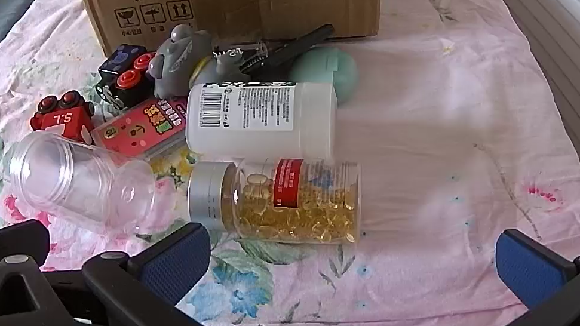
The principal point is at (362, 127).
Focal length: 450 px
Q1. Suppose the camera sits at the origin with axes x right, y down, z forward. Where, in mm, is the black toy car?
A1. [-174, -39, 301]

Q2. how far is the white bottle from the camera along each axis (x right, y down, z forward)? give three numbers in mm.
A2. [-49, -2, 235]

Q3. Relative to the camera, what is the 3D location of the red toy train? Give three values in mm along the axes x right, y down, z forward.
A3. [-205, -4, 270]

